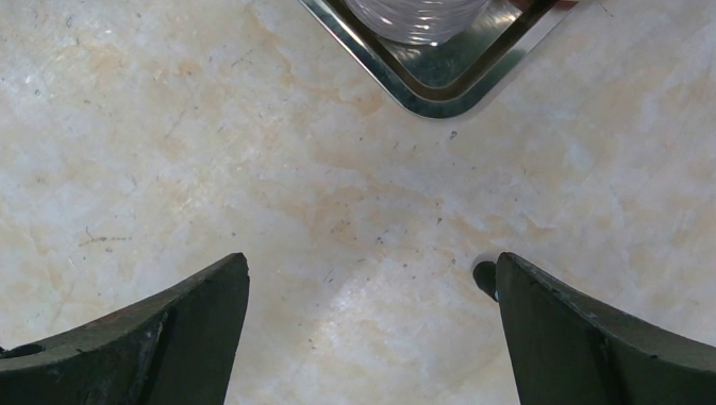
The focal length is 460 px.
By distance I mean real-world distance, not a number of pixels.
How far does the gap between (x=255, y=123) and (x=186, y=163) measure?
0.05 metres

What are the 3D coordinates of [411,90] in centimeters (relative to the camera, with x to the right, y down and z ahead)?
(3.4, -7.0, 28.6)

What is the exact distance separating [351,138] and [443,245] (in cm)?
9.3

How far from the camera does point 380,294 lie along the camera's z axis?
12.13 inches

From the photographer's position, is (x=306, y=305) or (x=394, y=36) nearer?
(x=394, y=36)

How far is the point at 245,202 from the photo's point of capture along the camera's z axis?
298mm

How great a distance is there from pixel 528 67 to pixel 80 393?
29.3cm

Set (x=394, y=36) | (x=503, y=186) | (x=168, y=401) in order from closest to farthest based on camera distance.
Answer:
(x=168, y=401)
(x=394, y=36)
(x=503, y=186)

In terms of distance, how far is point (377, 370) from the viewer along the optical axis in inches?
12.41

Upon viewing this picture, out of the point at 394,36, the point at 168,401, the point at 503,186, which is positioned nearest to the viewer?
the point at 168,401

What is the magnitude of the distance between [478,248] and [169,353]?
9.58 inches

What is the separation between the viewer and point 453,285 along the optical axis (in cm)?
30.9

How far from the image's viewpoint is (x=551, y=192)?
0.991 ft

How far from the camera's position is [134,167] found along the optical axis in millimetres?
293

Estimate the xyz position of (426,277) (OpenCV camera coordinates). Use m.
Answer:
(0.046, 0.051, 0.307)

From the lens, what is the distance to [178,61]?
286 millimetres

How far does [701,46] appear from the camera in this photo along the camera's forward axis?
11.50 inches

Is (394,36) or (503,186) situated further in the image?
(503,186)

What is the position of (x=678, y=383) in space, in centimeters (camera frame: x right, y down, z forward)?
(4.2, 2.4, 5.8)

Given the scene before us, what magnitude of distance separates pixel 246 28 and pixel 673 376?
0.927 ft

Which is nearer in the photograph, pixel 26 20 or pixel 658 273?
pixel 26 20

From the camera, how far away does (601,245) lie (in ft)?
1.01

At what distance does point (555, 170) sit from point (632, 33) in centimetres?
10.3
